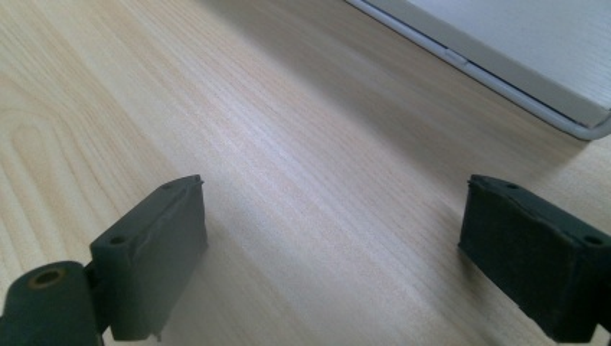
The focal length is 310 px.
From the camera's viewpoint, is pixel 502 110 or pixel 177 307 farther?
pixel 502 110

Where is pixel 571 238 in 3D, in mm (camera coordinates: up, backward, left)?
(-12, -57, -49)

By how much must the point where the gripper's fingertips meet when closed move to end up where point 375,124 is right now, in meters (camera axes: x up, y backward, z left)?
(0.025, -0.010, -0.019)

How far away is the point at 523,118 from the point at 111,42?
0.183 metres

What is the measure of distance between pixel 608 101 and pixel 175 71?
0.165 meters

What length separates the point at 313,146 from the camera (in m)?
0.118

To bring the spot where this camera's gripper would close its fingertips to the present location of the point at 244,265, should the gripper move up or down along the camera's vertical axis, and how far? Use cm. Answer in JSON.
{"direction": "down", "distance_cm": 2.2}

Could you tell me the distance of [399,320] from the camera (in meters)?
0.089

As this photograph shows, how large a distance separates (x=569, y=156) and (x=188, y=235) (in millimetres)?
135

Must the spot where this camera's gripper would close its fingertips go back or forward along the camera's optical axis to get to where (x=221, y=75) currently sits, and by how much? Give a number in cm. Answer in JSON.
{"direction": "forward", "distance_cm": 2.3}

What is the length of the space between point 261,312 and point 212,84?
0.092m

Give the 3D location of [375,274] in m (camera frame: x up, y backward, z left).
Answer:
(-0.031, -0.096, -0.021)

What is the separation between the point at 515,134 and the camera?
0.394ft

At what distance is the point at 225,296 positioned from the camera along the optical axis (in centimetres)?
9.3

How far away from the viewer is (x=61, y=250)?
0.327ft

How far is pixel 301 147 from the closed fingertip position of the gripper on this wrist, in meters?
0.019

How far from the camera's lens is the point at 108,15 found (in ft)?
0.512

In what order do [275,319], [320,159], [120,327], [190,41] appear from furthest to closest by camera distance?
[190,41] → [320,159] → [275,319] → [120,327]

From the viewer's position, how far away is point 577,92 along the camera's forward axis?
0.357 feet

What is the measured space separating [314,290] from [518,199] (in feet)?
0.192

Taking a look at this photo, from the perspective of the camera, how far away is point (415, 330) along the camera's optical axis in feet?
0.289

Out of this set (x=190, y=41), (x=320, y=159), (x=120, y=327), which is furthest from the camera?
(x=190, y=41)

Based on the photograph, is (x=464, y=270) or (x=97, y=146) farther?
(x=97, y=146)

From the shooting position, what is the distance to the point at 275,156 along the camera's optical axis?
0.379 feet

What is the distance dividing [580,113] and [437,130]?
1.93 inches

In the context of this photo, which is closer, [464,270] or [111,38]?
[464,270]

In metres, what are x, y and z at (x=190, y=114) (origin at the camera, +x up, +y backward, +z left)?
(0.023, -0.125, 0.046)
